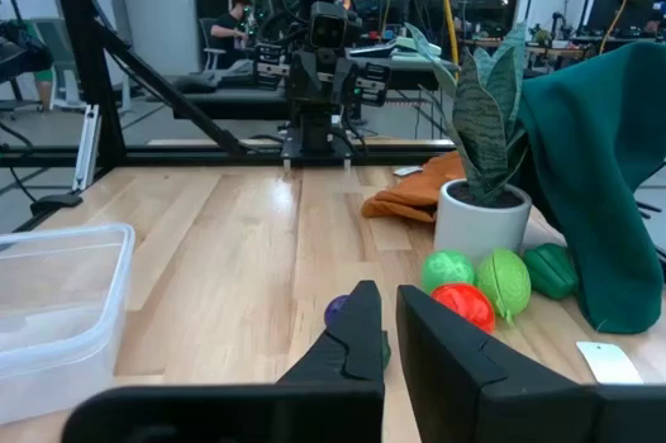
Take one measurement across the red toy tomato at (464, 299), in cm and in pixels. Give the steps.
Physical size: about 4.6 cm
Edges: (443, 285), (494, 319)
Apparent size = sqrt((494 - 443)^2 + (319 - 285)^2) = 61 px
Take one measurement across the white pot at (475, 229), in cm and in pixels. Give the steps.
Physical size: about 8.9 cm
Edges: (437, 217), (524, 228)
Apparent size = sqrt((524 - 437)^2 + (228 - 217)^2) = 88 px
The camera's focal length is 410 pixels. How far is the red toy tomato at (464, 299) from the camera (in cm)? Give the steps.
Distance from the camera = focal length * physical size / apparent size = 410 * 4.6 / 61 = 30.9 cm
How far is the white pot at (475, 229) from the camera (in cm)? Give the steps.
Distance from the camera = focal length * physical size / apparent size = 410 * 8.9 / 88 = 41.5 cm
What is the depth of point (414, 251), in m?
0.48
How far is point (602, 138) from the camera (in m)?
0.35
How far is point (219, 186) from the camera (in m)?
0.66
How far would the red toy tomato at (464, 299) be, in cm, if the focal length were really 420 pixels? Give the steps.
Distance from the camera = focal length * physical size / apparent size = 420 * 4.6 / 61 = 31.7 cm
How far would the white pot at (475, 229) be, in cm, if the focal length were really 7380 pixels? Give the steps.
Distance from the camera = focal length * physical size / apparent size = 7380 * 8.9 / 88 = 746.4 cm
